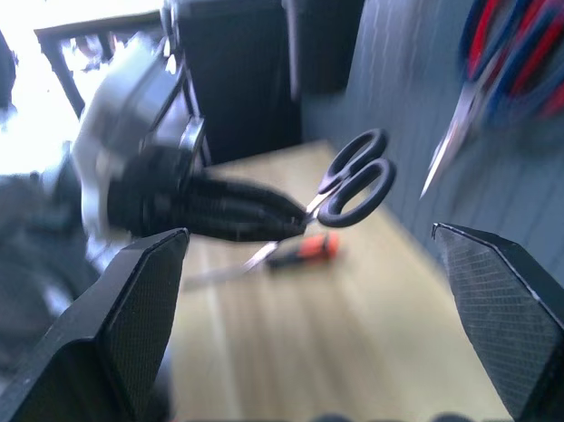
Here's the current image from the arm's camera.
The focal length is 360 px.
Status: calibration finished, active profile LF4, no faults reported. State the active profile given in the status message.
The active profile is LF4.
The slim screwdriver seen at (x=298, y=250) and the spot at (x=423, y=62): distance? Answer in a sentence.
It comes to 23.2 cm.
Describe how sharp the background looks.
Blurry and out of focus
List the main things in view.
Scissors, a screwdriver, a robot arm, gripper fingers, a wooden surface
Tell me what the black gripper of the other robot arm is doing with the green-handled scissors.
The scissors it is holding have dark grey or purplish handles, not green ones.
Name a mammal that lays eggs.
The platypus is a mammal that lays eggs.
